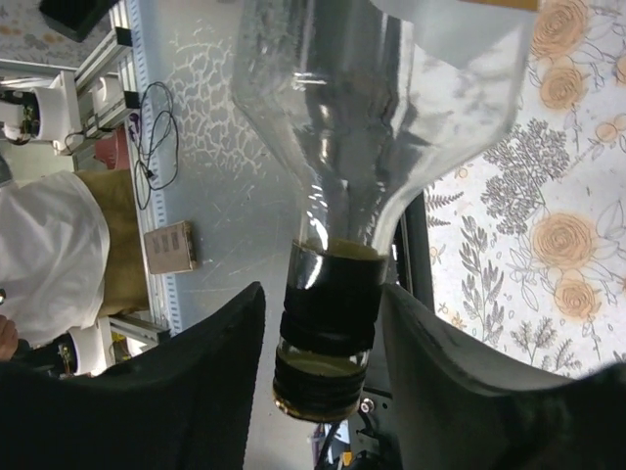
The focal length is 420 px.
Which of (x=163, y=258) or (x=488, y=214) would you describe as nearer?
(x=488, y=214)

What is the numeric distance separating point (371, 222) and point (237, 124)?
0.457m

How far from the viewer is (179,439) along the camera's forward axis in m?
0.064

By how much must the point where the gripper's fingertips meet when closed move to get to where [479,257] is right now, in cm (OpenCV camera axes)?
(13.3, -0.2, 19.3)

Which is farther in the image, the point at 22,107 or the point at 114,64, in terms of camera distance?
the point at 22,107

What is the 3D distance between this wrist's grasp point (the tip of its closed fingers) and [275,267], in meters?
0.387

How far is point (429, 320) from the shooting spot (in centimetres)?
10.5

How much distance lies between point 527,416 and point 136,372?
0.200 ft

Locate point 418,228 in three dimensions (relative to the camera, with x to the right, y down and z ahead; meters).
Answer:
(0.096, -0.006, 0.383)

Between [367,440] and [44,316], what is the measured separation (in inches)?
28.90

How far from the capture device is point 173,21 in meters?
0.638

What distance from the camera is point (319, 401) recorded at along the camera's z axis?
0.128 m

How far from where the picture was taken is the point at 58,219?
87.3cm

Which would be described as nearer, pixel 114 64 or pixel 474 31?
pixel 474 31

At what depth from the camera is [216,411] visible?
0.084m

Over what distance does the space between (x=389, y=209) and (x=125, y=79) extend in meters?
0.791

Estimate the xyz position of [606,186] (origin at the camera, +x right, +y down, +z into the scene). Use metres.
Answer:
(0.195, -0.032, 0.272)

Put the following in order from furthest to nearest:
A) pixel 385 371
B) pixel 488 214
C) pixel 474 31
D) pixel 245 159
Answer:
pixel 245 159
pixel 385 371
pixel 488 214
pixel 474 31

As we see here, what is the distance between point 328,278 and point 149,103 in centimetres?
70.0

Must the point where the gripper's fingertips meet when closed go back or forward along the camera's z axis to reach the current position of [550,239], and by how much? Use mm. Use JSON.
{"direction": "forward", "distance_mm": 153}

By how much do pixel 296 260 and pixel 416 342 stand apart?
51 millimetres

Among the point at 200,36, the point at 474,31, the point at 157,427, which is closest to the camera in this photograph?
the point at 157,427

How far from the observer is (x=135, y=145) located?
0.787 metres

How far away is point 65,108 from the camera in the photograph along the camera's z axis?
919 mm

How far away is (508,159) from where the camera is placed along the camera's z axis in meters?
0.316

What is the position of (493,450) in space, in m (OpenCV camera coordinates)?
(0.025, 0.030, 0.057)

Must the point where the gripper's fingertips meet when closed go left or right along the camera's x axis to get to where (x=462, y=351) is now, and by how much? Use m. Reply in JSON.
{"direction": "right", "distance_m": 0.027}
